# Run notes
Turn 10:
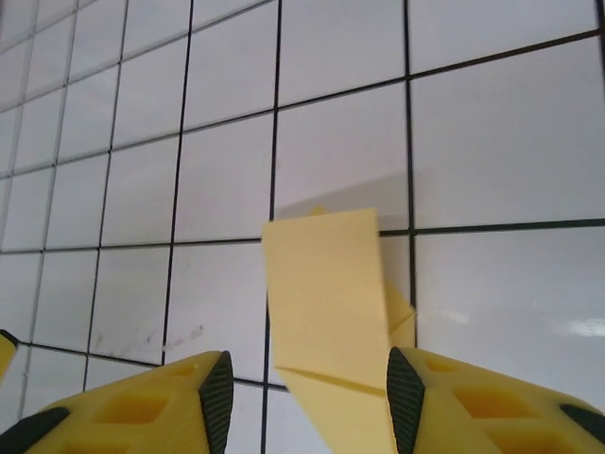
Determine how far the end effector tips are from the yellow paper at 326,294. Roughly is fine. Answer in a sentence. Distance is 141mm.
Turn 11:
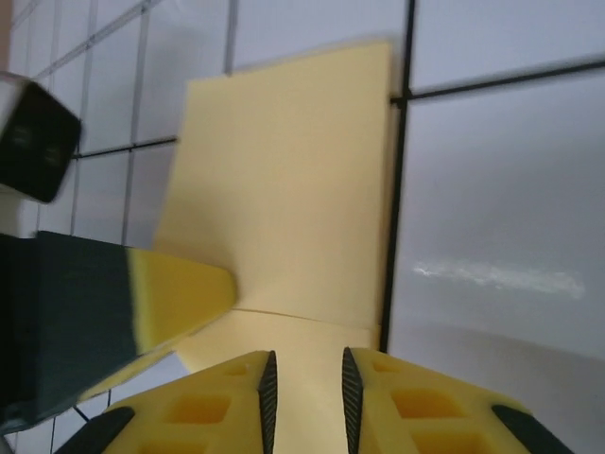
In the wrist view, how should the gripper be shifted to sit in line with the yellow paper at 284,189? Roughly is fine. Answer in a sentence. It needs 10mm left and 19mm up.
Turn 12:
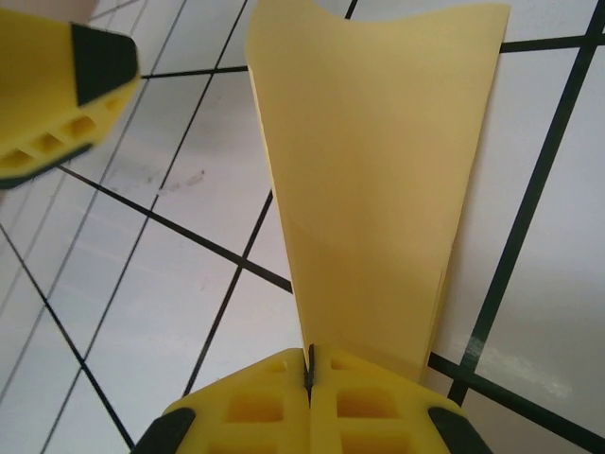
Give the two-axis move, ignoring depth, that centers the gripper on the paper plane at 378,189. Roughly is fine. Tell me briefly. Approximately 24mm right and 27mm up.
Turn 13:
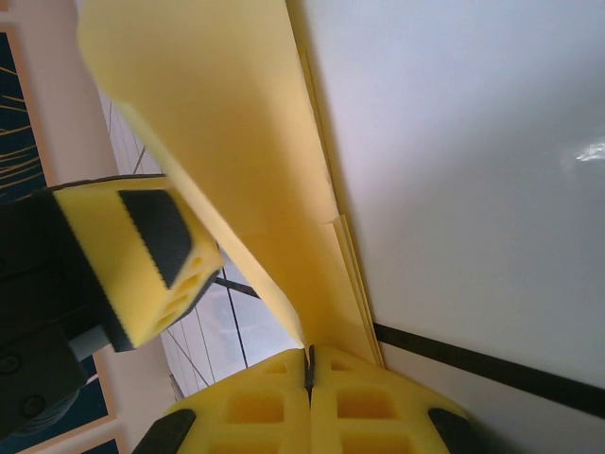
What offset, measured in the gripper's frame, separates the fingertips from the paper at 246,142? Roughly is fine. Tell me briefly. 14mm left, 54mm up and 12mm forward in the gripper frame.
